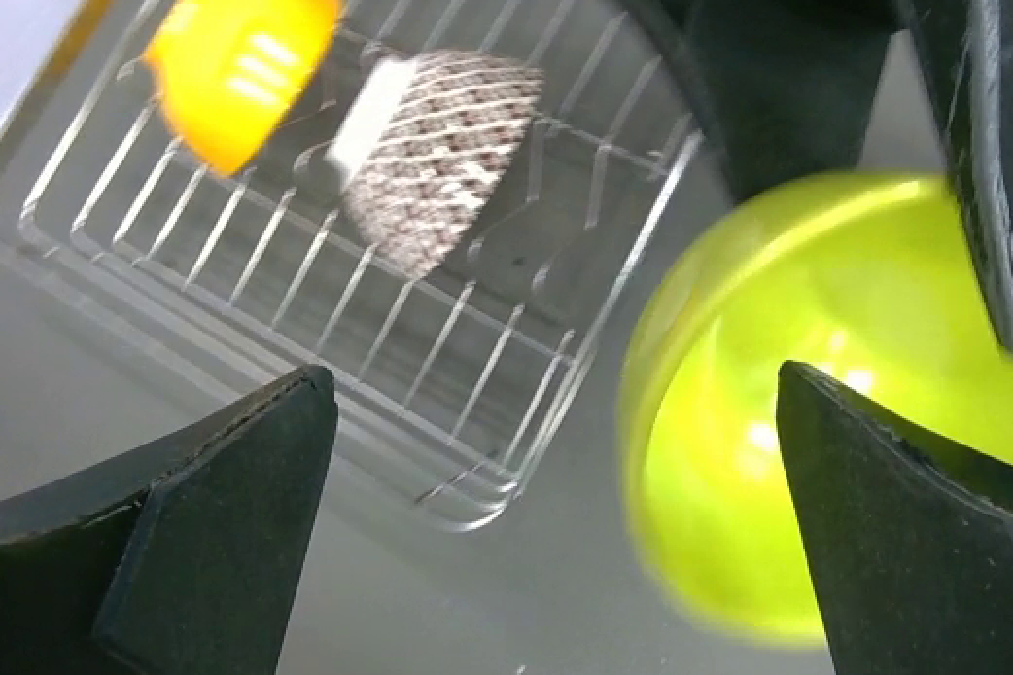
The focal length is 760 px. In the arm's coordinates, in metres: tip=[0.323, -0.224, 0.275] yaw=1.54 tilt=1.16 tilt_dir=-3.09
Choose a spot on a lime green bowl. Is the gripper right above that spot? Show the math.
Lime green bowl: at (840, 273)
Going straight down, the gripper lands at: (656, 455)
Error right in the picture ≈ 0.062 m
Error up in the picture ≈ 0.030 m
Picture right, in the arm's axes = (cos(yaw), sin(yaw)) = (cos(1.54), sin(1.54)) = (0.031, 1.000)
Picture up, in the arm's axes = (-sin(yaw), cos(yaw)) = (-1.000, 0.031)
Move = error right × picture right + error up × picture up = 0.062 × (0.031, 1.000) + 0.030 × (-1.000, 0.031) = (-0.028, 0.063) m
Target = tip + move = (0.323, -0.224) + (-0.028, 0.063) = (0.295, -0.161) m
Length of the move = √((-0.028)² + 0.063²) = 0.069 m
Lined up (within 0.02 m)? 0.069 ≥ 0.02, so no
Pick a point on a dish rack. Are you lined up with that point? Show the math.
Dish rack: at (232, 279)
Going straight down, the gripper lands at: (656, 455)
Error right in the picture ≈ -0.242 m
Error up in the picture ≈ 0.104 m
Picture right, in the arm's axes = (cos(yaw), sin(yaw)) = (cos(1.54), sin(1.54)) = (0.031, 1.000)
Picture up, in the arm's axes = (-sin(yaw), cos(yaw)) = (-1.000, 0.031)
Move = error right × picture right + error up × picture up = -0.242 × (0.031, 1.000) + 0.104 × (-1.000, 0.031) = (-0.112, -0.239) m
Target = tip + move = (0.323, -0.224) + (-0.112, -0.239) = (0.211, -0.463) m
Length of the move = √((-0.112)² + (-0.239)²) = 0.264 m
Lined up (within 0.02 m)? 0.264 ≥ 0.02, so no
